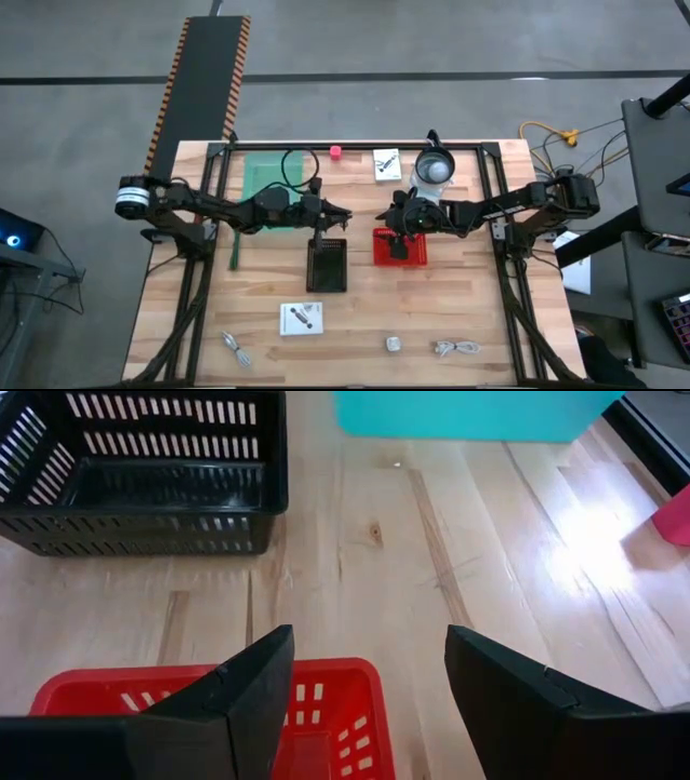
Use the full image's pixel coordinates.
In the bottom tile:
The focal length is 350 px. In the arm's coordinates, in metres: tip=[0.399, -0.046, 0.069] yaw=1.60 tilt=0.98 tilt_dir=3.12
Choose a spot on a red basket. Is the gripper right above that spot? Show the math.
Red basket: pixel (322, 705)
Spot straight below the gripper: (366, 672)
Error right in the picture ~ -0.015 m
Error up in the picture ~ -0.004 m
Picture right, in the arm's axes = (cos(yaw), sin(yaw)) = (cos(1.60), sin(1.60)) = (-0.029, 1.000)
Picture up, in the arm's axes = (-sin(yaw), cos(yaw)) = (-1.000, -0.029)
Move = error right * picture right + error up * picture up = -0.015 * (-0.029, 1.000) + (-0.004) * (-1.000, -0.029) = (0.004, -0.015) m
Goal = tip + move = (0.399, -0.046) + (0.004, -0.015) = (0.403, -0.061) m
Length of the move = sqrt(0.004**2 + (-0.015)**2) = 0.016 m
Lined up (within 0.02 m)? 0.016 < 0.02, so yes
